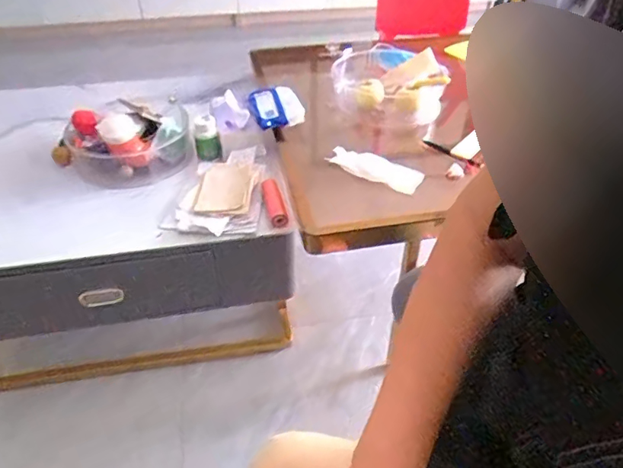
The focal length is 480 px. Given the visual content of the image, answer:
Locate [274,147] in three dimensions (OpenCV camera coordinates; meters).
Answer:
(-0.077, -0.181, 1.016)

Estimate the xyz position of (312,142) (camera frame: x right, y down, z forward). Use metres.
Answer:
(0.003, -0.274, 1.461)

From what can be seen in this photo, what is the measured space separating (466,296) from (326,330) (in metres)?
0.719

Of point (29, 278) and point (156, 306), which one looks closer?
point (29, 278)

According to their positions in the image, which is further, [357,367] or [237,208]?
[357,367]

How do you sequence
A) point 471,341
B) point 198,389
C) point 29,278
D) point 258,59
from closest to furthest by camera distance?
point 471,341
point 29,278
point 198,389
point 258,59

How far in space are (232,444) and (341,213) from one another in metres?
0.855

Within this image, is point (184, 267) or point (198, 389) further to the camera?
point (198, 389)

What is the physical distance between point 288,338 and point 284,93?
0.526 meters

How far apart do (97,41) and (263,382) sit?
1966mm

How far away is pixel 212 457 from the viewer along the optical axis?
0.889 m

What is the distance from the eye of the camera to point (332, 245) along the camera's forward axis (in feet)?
2.680

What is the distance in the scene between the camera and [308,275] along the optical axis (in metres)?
1.230

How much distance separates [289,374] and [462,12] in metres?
1.140

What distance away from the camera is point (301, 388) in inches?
38.70

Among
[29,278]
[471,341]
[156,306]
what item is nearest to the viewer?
[471,341]

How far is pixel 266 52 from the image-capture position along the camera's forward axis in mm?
1254

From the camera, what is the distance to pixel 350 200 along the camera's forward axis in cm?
159.8

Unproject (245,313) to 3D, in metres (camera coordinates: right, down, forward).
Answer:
(-0.153, 0.185, 1.130)

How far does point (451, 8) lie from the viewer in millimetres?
1405

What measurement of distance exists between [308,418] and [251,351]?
20.5 cm

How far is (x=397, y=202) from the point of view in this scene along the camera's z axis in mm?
1656

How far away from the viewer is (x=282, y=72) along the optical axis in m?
1.269
